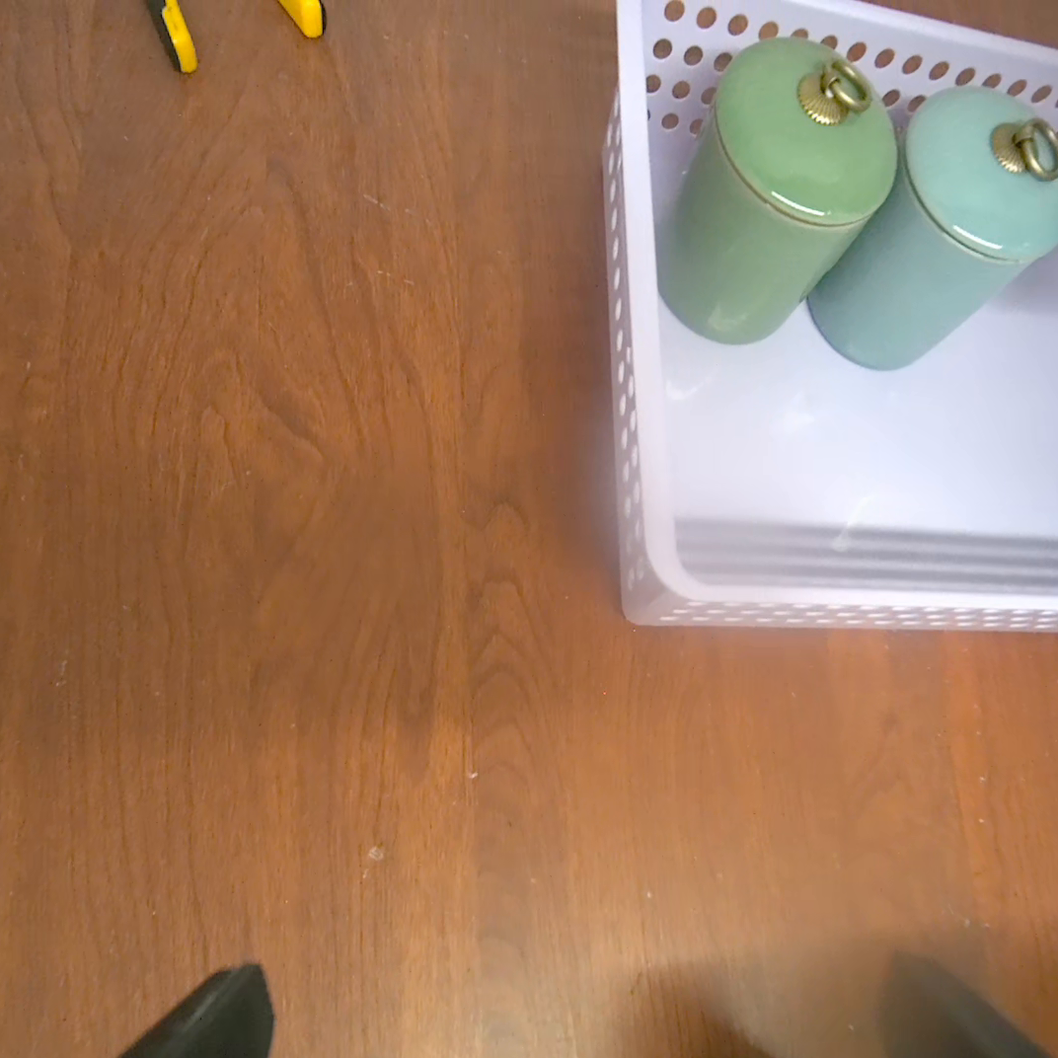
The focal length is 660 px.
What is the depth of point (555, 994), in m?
0.26
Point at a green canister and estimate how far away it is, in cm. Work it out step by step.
Pixel: (795, 162)
Endpoints: (693, 162), (860, 230)
Size in pixels = √((860 − 693)² + (230 − 162)²) = 180 px
True size ≈ 7.3 cm
Depth = focal length × true size ÷ size in pixels = 660 × 7.3 ÷ 180 = 26.8 cm
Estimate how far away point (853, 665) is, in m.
0.32
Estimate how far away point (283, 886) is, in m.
0.25
